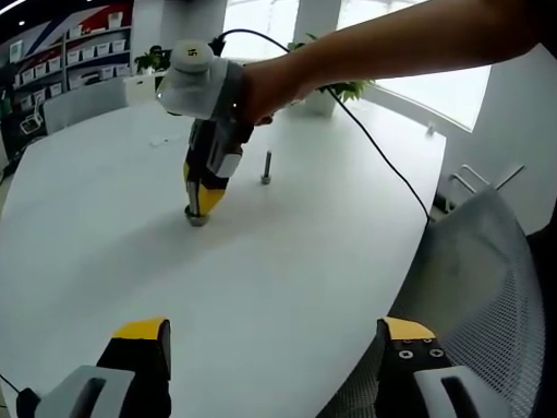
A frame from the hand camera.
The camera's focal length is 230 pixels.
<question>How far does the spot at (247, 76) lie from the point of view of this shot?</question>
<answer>approx. 0.209 m</answer>
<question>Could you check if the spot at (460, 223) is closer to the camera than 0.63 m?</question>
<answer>yes</answer>
